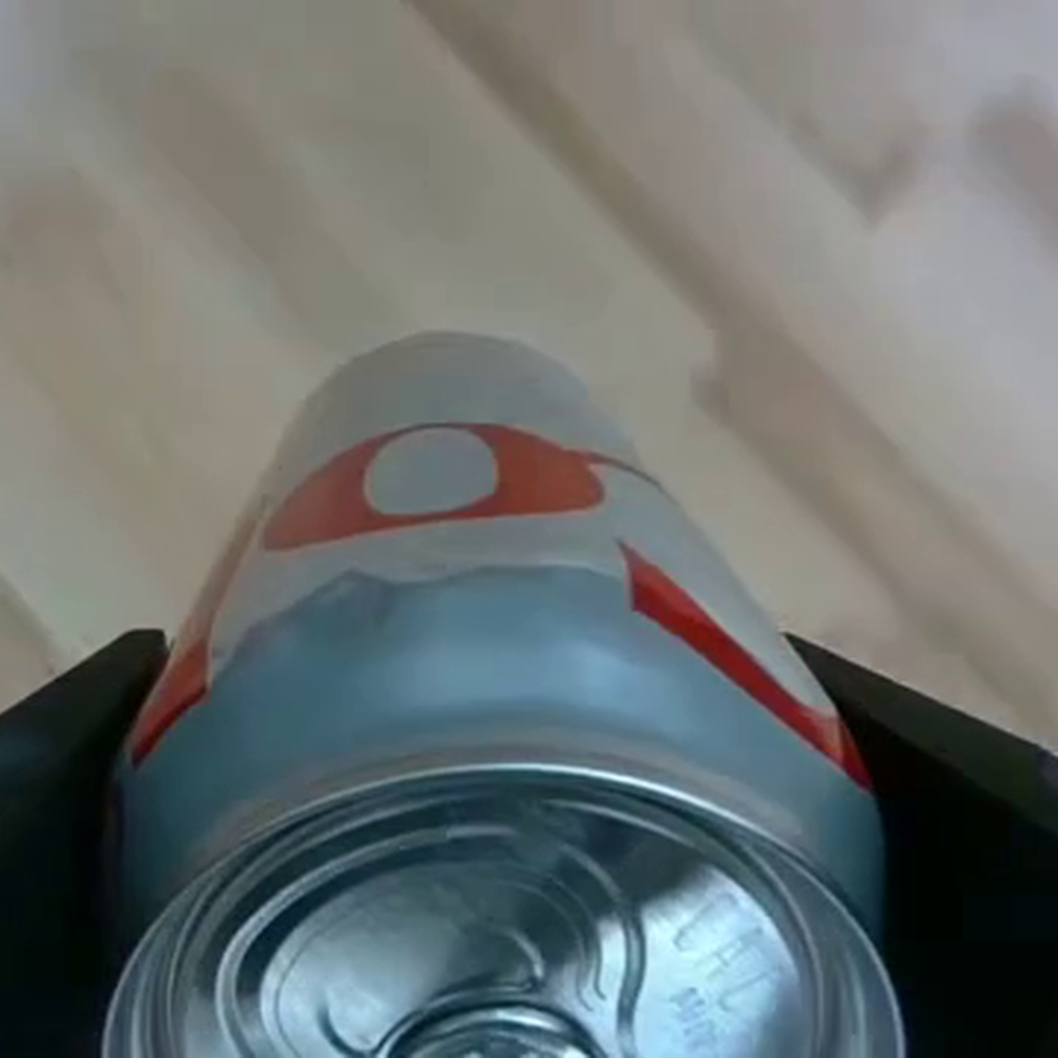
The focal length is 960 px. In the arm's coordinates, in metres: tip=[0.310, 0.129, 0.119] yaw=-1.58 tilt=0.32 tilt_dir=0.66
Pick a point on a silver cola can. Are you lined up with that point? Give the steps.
Silver cola can: at (501, 839)
Where the gripper would land: (485, 682)
Error right in the picture ≈ 0.006 m
Error up in the picture ≈ 0.002 m
Picture right, in the arm's axes = (cos(yaw), sin(yaw)) = (cos(-1.58), sin(-1.58)) = (-0.009, -1.000)
Picture up, in the arm's axes = (-sin(yaw), cos(yaw)) = (1.000, -0.009)
Move = error right * picture right + error up * picture up = 0.006 * (-0.009, -1.000) + 0.002 * (1.000, -0.009) = (0.002, -0.006) m
Target = tip + move = (0.310, 0.129) + (0.002, -0.006) = (0.312, 0.123) m
Distance to move = sqrt(0.002^2 + (-0.006)^2) = 0.006 m
Lined up (within 0.02 m)? 0.006 < 0.02, so yes
